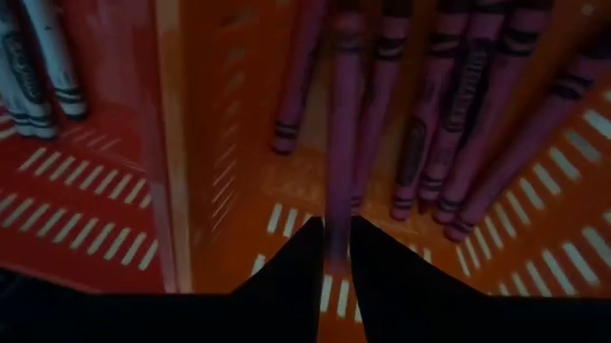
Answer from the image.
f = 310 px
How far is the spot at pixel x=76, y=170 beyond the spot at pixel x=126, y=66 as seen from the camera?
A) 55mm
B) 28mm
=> B
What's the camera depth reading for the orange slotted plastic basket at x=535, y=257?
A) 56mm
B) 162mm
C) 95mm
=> C
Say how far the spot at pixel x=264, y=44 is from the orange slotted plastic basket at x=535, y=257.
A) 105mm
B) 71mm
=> A
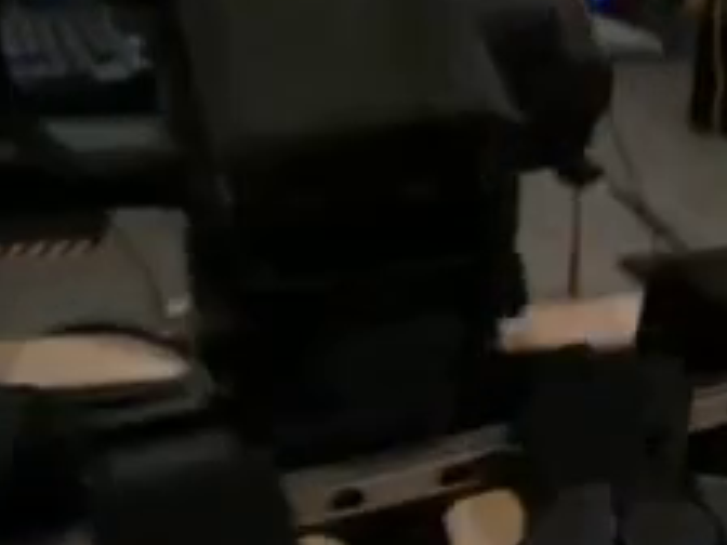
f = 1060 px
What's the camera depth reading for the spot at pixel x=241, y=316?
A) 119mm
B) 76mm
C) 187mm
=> C
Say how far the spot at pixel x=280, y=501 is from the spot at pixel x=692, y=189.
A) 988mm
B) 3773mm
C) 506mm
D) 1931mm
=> B
